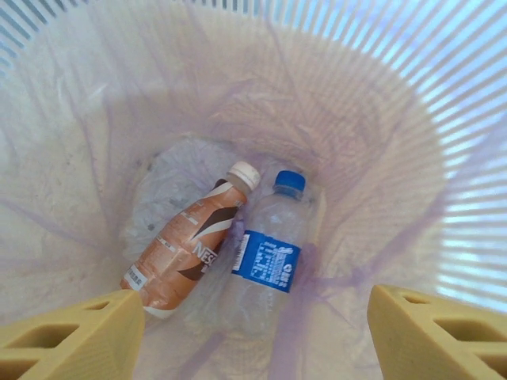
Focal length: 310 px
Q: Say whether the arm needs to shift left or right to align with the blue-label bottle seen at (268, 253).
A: right
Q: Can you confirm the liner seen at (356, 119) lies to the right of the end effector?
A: yep
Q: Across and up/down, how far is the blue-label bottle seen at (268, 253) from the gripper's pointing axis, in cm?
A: right: 1 centimeter, then down: 10 centimeters
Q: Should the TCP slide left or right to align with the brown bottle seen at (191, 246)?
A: left
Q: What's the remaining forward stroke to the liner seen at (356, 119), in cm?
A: 13 centimeters
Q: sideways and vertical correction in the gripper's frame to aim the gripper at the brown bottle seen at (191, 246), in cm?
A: left: 5 centimeters, down: 10 centimeters
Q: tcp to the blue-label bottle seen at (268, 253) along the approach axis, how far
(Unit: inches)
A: 6 inches
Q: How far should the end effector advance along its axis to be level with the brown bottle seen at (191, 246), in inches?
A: 6 inches
